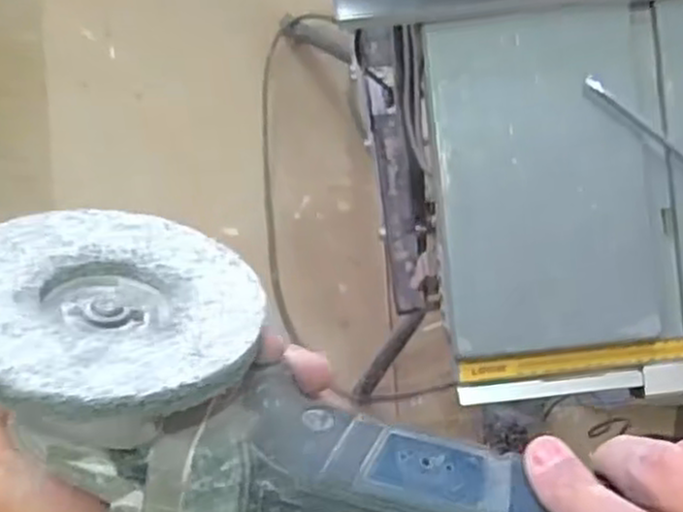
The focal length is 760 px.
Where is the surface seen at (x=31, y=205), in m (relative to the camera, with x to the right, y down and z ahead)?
(-0.529, -0.078, 1.445)

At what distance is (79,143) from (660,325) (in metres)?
1.205

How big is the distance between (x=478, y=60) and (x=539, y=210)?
11.6 centimetres

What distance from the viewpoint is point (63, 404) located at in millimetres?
219

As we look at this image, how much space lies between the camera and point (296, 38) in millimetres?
1458

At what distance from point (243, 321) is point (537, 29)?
1.302 feet

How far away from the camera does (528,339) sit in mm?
533

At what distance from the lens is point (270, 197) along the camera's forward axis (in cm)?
144.0

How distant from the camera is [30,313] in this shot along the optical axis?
0.248 meters

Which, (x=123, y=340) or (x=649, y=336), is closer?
(x=123, y=340)

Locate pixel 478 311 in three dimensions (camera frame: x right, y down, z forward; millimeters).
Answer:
(100, 41, 536)

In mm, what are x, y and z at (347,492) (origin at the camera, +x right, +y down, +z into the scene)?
(3, 82, 258)

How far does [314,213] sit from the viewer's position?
4.696ft

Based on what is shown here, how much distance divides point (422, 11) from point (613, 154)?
17.0cm

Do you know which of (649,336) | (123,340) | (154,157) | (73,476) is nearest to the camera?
(123,340)

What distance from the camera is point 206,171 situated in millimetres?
1474

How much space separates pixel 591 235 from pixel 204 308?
0.362 meters

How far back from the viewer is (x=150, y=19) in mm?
1492

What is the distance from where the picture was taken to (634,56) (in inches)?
22.09

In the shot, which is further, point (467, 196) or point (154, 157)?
point (154, 157)

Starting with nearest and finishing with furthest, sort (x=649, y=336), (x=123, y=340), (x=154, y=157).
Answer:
(x=123, y=340)
(x=649, y=336)
(x=154, y=157)

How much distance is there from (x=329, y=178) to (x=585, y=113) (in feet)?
3.051

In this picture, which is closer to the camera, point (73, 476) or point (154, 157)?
point (73, 476)
